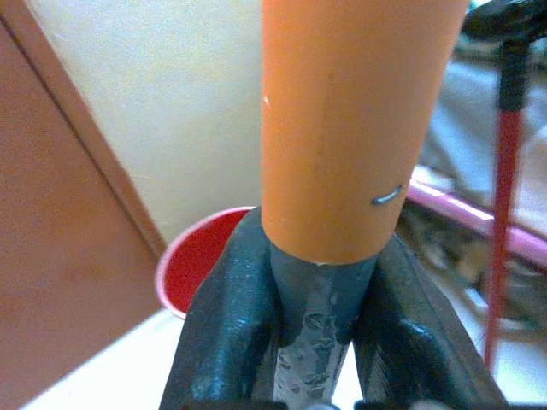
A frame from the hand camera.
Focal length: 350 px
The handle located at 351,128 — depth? 55 mm
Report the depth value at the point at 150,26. 614 mm
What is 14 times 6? 14 times 6 is 84.
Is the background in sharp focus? No, it's blurry
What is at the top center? A thick orange cylinder, likely a handle
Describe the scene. A thick orange cylinder stands upright in the foreground, with dark gripper fingers around a grey part below it. Behind it are a round red container, a pale wall and a brown panel on the left. The right side is blurry and cluttered, with a thin red rod and a pink bar.
